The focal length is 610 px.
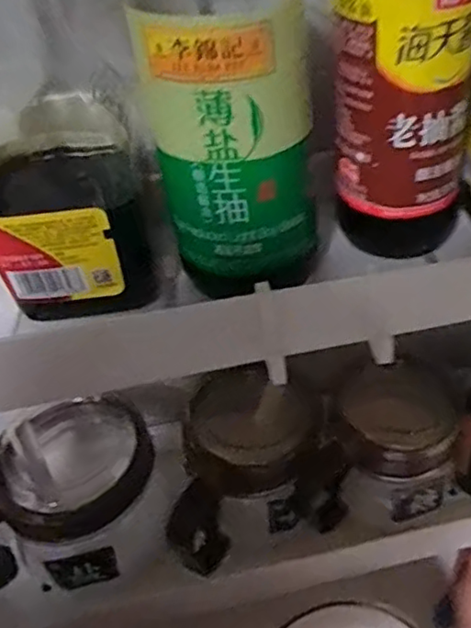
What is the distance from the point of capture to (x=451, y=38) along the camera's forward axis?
21.9 cm

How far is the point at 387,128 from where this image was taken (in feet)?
0.808

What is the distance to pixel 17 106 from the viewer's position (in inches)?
11.40

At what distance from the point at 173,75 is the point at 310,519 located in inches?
11.03

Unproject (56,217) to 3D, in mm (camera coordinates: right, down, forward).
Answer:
(-67, -39, 251)

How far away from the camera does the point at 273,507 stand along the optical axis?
361mm

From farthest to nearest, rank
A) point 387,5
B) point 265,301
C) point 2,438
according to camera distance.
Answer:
point 2,438, point 265,301, point 387,5

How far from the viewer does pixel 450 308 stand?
26.5 cm

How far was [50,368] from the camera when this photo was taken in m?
0.259

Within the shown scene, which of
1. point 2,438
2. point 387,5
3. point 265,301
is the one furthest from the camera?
point 2,438

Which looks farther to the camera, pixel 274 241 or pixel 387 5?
pixel 274 241

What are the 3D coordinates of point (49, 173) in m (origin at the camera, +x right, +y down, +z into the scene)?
(-0.094, -0.074, 0.334)

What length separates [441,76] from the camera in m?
0.231

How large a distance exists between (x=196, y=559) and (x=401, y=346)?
0.167 meters

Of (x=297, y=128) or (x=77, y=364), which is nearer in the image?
(x=297, y=128)

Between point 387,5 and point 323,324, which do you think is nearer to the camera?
point 387,5

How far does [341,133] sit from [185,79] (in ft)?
0.273

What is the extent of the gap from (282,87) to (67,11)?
4.59 inches

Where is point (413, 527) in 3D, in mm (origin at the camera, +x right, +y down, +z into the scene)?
(107, 125, 368)

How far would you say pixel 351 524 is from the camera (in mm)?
370

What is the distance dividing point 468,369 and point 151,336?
226 mm

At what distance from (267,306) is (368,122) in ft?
0.293

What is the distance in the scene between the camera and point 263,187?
0.242 meters
